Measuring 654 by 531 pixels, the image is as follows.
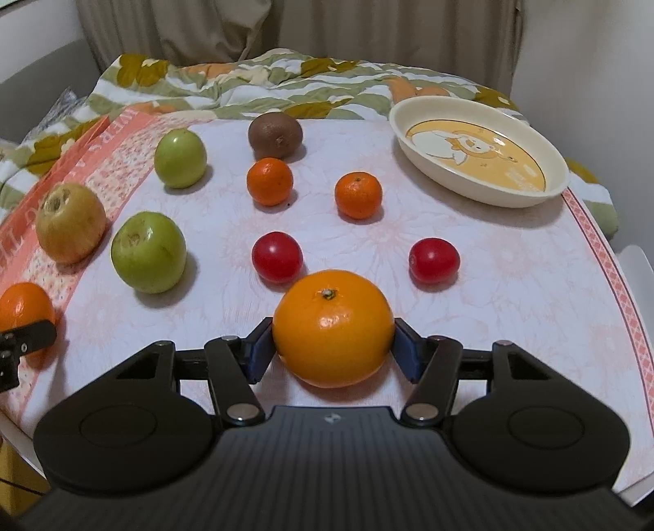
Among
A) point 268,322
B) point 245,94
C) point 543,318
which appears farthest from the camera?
point 245,94

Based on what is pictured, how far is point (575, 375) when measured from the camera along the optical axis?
14.0cm

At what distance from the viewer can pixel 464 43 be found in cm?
108.6

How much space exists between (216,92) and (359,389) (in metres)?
0.983

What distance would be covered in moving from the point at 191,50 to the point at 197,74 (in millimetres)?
406

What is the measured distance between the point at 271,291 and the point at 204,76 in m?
1.037

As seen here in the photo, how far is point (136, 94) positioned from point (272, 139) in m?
0.955

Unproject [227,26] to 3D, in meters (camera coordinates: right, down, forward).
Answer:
(-0.453, -0.990, 1.017)

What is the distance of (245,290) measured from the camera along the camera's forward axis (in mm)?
190

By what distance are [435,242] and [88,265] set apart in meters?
0.276

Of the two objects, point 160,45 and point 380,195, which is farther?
point 160,45

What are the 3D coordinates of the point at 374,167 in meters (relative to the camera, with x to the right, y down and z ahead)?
(0.040, -0.079, 0.277)

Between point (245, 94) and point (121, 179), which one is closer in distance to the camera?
point (121, 179)

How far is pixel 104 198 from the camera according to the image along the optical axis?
259 mm

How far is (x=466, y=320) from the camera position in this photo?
0.573ft

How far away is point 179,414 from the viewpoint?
5.1 centimetres

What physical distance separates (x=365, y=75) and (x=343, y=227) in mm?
959

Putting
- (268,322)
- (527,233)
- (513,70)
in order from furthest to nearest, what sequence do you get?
(513,70), (527,233), (268,322)

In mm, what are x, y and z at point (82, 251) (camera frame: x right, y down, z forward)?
(-209, 0, 194)

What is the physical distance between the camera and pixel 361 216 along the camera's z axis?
0.733 ft

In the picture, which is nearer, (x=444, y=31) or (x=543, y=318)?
(x=543, y=318)

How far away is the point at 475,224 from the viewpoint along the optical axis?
0.229 m

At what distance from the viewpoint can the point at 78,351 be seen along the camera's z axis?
0.151 metres
